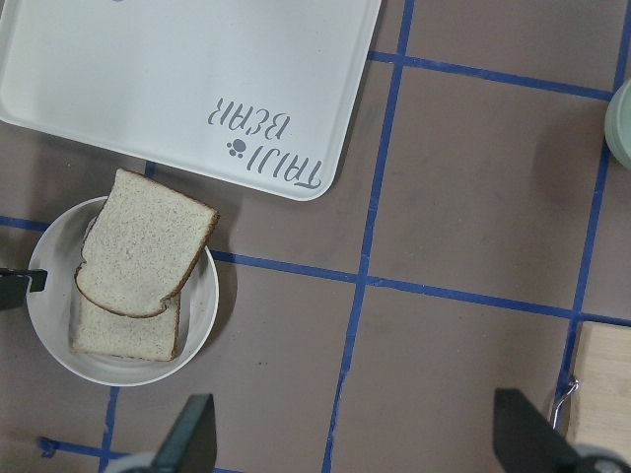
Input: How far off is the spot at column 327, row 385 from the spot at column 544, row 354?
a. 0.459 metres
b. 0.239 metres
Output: b
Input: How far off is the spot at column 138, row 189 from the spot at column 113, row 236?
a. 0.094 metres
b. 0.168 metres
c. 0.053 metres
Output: c
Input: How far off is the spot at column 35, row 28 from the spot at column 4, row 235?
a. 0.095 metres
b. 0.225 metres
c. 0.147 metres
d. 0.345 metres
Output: b
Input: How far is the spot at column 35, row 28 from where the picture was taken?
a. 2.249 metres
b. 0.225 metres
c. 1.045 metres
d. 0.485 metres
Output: d
